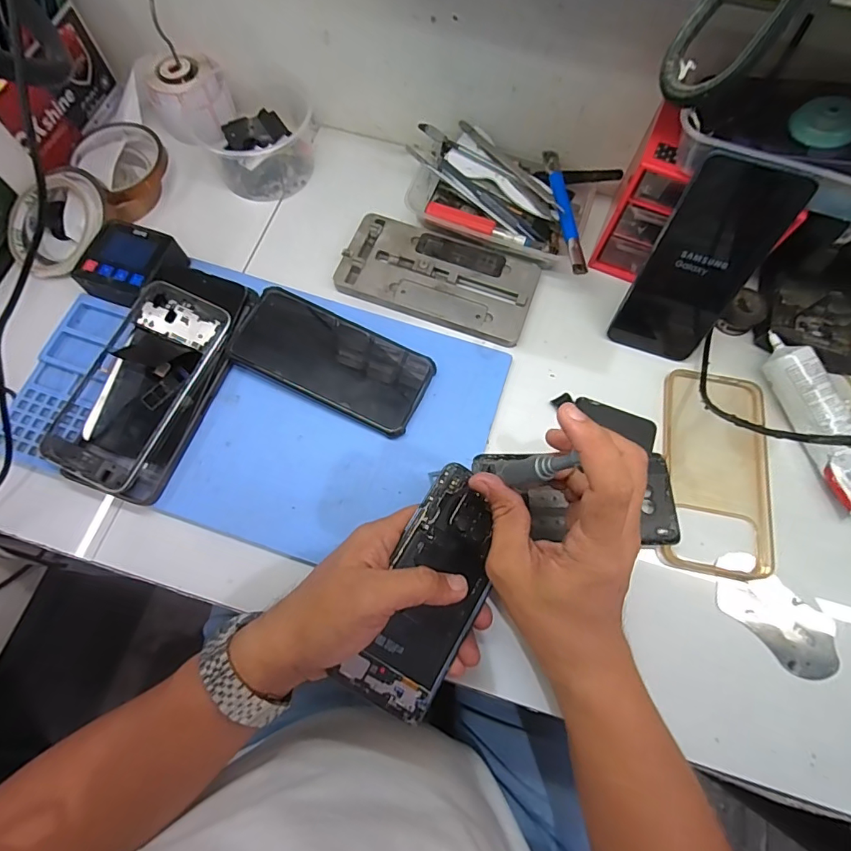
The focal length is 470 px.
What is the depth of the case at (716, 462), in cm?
39.3
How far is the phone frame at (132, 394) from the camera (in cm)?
38.0
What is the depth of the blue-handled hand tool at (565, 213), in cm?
43.6
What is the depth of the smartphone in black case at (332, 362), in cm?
40.4
